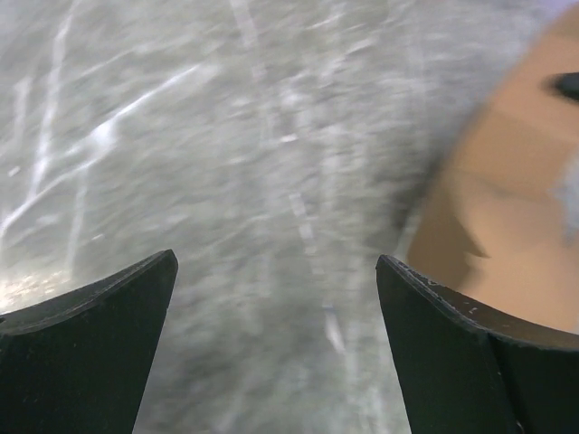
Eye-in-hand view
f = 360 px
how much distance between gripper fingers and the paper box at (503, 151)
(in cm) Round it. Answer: 17 cm.
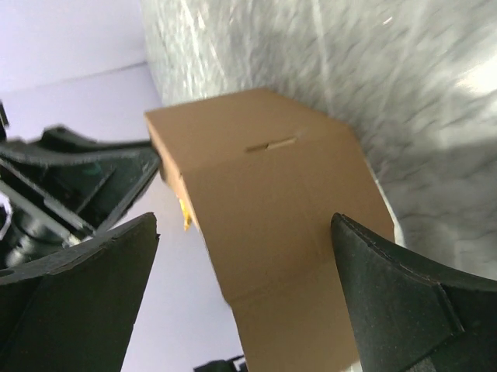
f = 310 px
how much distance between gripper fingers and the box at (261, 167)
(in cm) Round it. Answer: 3 cm.
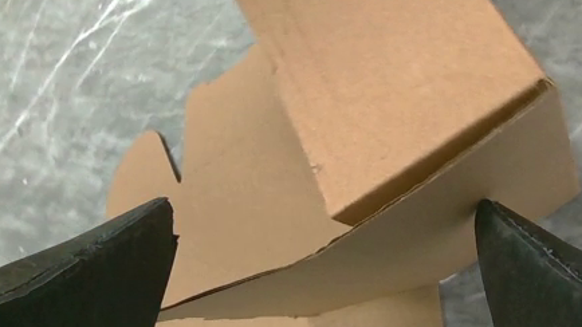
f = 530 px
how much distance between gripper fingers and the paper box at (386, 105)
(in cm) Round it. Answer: 4 cm.
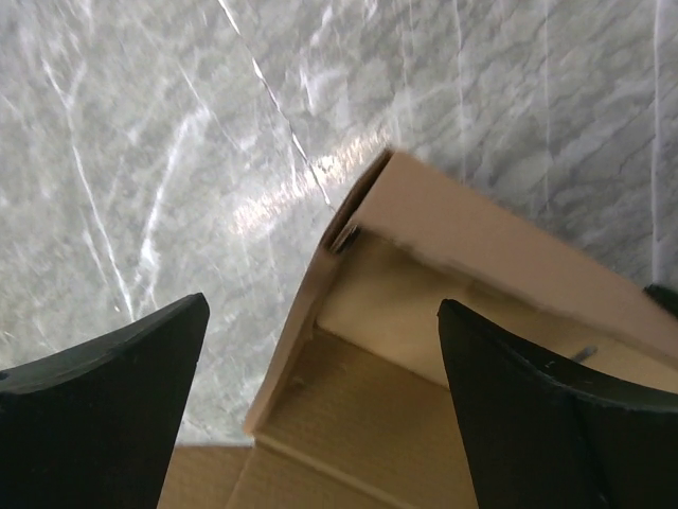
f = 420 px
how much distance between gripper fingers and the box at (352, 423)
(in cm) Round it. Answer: 6 cm.
